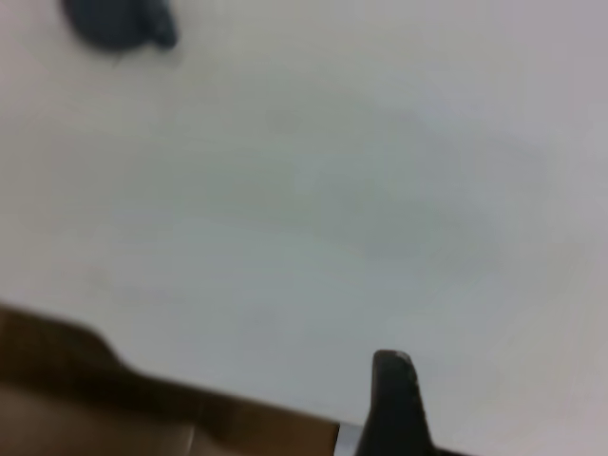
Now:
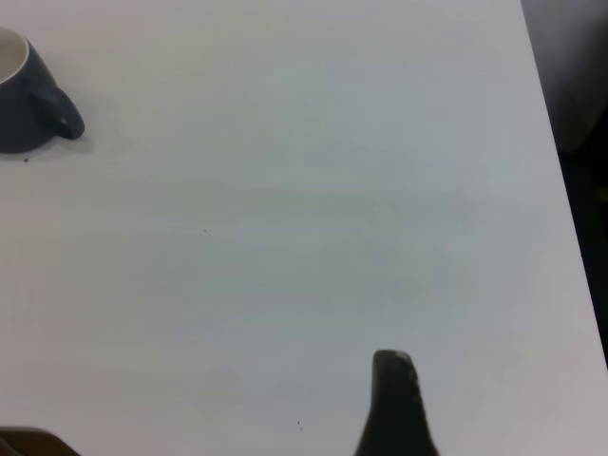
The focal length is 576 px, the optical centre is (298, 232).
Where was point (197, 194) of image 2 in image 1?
[274, 125]
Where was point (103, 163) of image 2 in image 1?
[190, 76]
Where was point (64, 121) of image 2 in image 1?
[160, 27]
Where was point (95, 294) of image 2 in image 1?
[163, 204]
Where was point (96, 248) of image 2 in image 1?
[171, 160]
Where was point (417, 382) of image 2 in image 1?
on the gripper
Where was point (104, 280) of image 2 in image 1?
[174, 193]
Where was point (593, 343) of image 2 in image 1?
out of view
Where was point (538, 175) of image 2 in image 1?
out of view
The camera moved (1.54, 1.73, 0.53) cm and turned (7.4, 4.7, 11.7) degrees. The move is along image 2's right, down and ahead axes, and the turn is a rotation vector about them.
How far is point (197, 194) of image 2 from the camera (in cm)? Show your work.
Same point in image 1: (274, 125)
Lens distortion: small
Without the rotation = (274, 125) rotated by (-7.4, -4.7, -11.7) degrees = (214, 211)
Disparity in x = 214 - 197 = 17 px
Pixels from centre = 214 - 298 = -84 px
Depth = (focal length * move right - pixels from centre * move ahead) / disparity = (576 * 1.54 - (-84) * 0.53) / 17 = (887.04 - (-44.52)) / 17 = 931.56 / 17 = 54.8 cm
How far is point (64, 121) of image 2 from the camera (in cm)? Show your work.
Same point in image 1: (160, 27)
Lens distortion: small
Without the rotation = (160, 27) rotated by (-7.4, -4.7, -11.7) degrees = (83, 139)
Disparity in x = 83 - 64 = 19 px
Pixels from centre = 83 - 298 = -215 px
Depth = (focal length * move right - pixels from centre * move ahead) / disparity = (576 * 1.54 - (-215) * 0.53) / 19 = (887.04 - (-113.95)) / 19 = 1000.99 / 19 = 52.7 cm
